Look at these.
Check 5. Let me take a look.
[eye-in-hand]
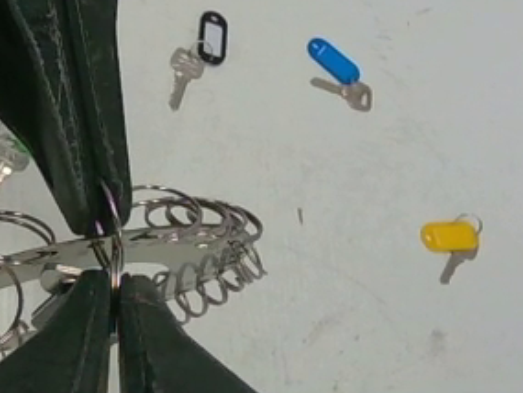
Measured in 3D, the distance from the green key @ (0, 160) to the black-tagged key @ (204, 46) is 18.1cm.
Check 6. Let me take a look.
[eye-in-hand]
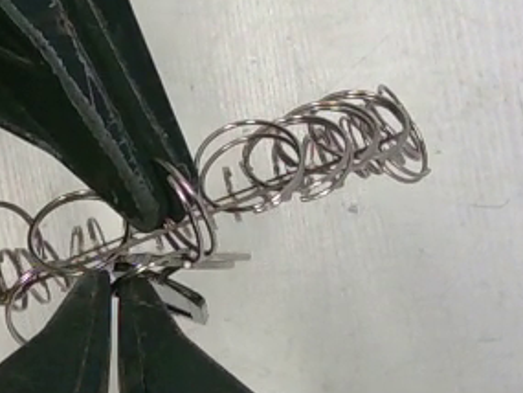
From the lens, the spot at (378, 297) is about 39.1cm away.
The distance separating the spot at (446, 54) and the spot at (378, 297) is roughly 13.2cm.
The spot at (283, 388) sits 38.5cm from the camera.
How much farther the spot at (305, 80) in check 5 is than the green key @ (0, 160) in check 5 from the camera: 14.6cm.
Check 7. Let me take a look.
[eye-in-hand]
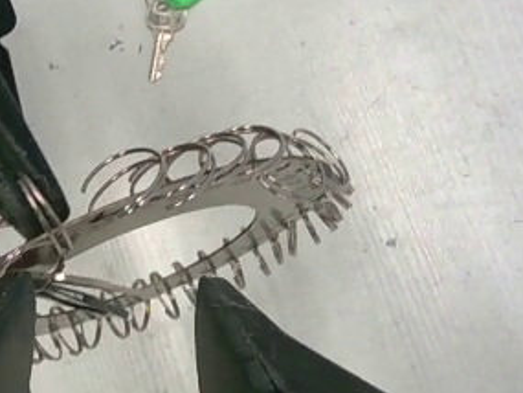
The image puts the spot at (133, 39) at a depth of 44.2cm.
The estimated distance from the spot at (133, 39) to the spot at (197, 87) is 5.3cm.
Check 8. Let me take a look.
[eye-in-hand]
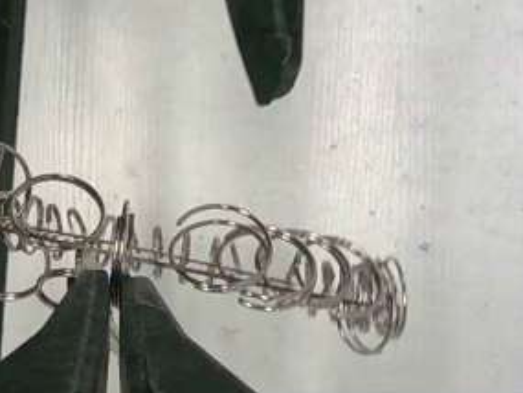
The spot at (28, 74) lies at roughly 39.5cm from the camera.
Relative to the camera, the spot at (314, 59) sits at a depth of 39.6cm.
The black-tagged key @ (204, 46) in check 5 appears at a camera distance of 53.4cm.
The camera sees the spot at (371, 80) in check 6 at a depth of 39.5cm.
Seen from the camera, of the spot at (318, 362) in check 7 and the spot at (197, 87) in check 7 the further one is the spot at (197, 87) in check 7.
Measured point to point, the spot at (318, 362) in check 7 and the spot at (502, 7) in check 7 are 36.3cm apart.
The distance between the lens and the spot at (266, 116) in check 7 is 42.4cm.
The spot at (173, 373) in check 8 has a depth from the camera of 9.0cm.
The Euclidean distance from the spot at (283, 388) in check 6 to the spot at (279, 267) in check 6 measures 6.3cm.
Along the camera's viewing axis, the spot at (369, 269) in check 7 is 40.2cm out.
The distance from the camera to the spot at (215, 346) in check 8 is 38.7cm.
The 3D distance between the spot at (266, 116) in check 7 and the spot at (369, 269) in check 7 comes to 10.3cm.
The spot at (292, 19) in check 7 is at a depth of 43.2cm.
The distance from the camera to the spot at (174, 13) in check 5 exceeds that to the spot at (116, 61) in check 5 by 38.8cm.
